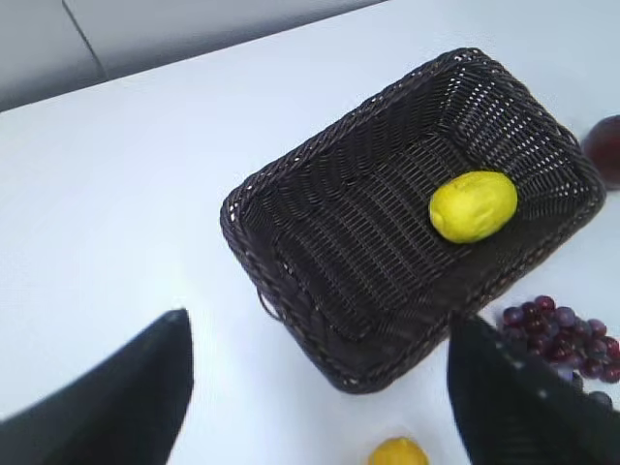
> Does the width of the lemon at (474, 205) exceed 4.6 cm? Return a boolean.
true
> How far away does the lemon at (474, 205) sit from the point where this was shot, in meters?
approximately 0.463 m
